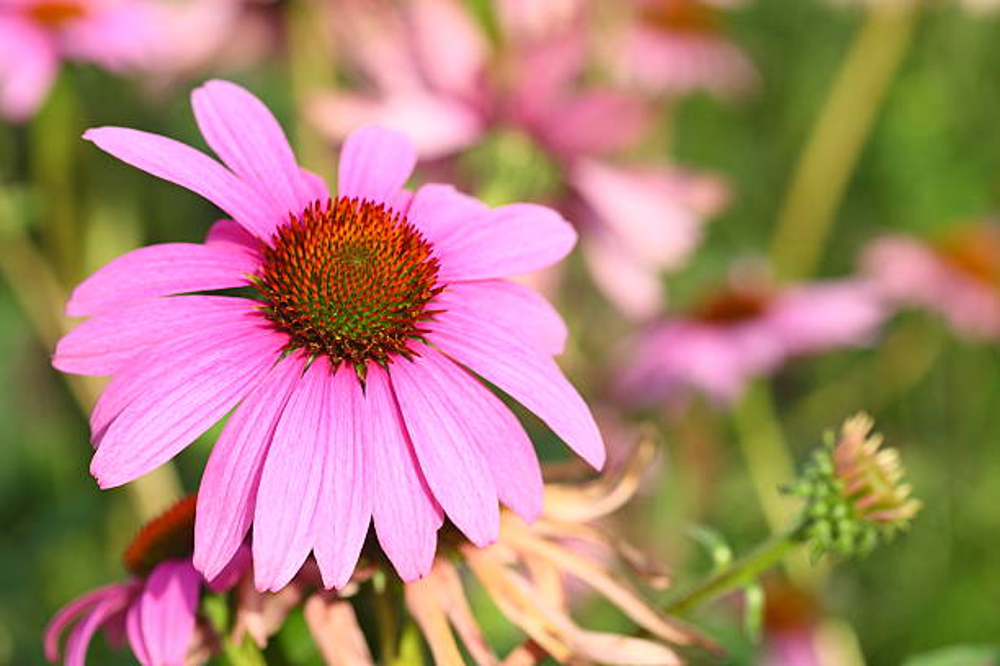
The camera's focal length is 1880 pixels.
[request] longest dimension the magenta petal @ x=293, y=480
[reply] 3.9 cm
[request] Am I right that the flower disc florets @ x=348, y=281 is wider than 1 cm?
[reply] Yes
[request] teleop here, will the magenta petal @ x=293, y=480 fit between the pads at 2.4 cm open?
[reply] Yes
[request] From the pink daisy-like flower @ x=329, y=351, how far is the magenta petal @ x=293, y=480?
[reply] 3.6 cm
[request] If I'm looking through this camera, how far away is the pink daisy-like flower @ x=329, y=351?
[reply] 34.0 cm
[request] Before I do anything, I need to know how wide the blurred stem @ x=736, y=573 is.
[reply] 0.5 cm
